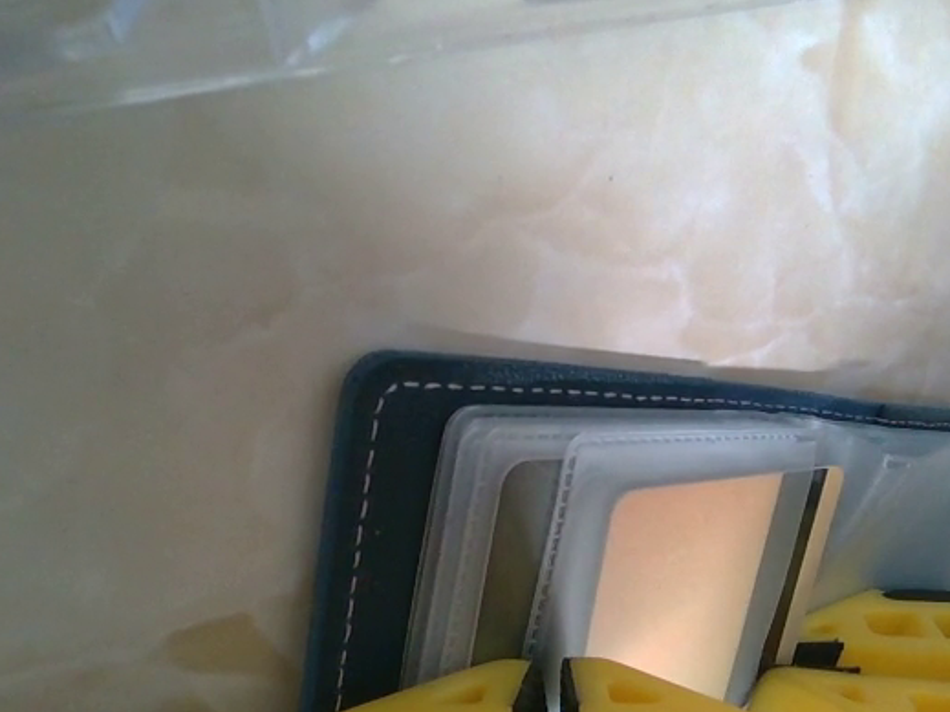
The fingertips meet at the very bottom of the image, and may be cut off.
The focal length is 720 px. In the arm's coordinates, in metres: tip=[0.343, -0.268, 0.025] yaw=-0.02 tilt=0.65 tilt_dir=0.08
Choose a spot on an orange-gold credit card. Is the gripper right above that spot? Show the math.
Orange-gold credit card: pixel (689, 568)
Spot straight below the gripper: (541, 686)
Offset right in the image ~ 0.027 m
Offset up in the image ~ 0.009 m
Image right, in the arm's axes = (cos(yaw), sin(yaw)) = (cos(-0.02), sin(-0.02)) = (1.000, -0.020)
Image up, in the arm's axes = (-sin(yaw), cos(yaw)) = (0.020, 1.000)
Move = offset right * image right + offset up * image up = 0.027 * (1.000, -0.020) + 0.009 * (0.020, 1.000) = (0.027, 0.008) m
Target = tip + move = (0.343, -0.268) + (0.027, 0.008) = (0.370, -0.260) m
Length of the move = sqrt(0.027**2 + 0.008**2) = 0.028 m
Lined up (within 0.02 m)? 0.028 >= 0.02, so no
